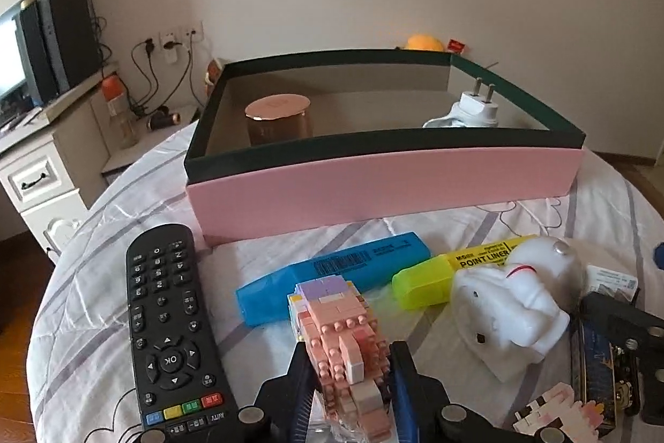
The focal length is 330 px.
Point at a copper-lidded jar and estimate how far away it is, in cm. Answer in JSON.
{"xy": [274, 118], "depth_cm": 18.9}
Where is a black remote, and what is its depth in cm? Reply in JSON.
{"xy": [181, 384], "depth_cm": 11.7}
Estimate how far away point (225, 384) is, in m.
0.121
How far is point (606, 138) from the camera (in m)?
1.655
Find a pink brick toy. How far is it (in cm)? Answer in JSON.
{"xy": [348, 351], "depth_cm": 8.8}
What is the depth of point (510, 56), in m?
1.185
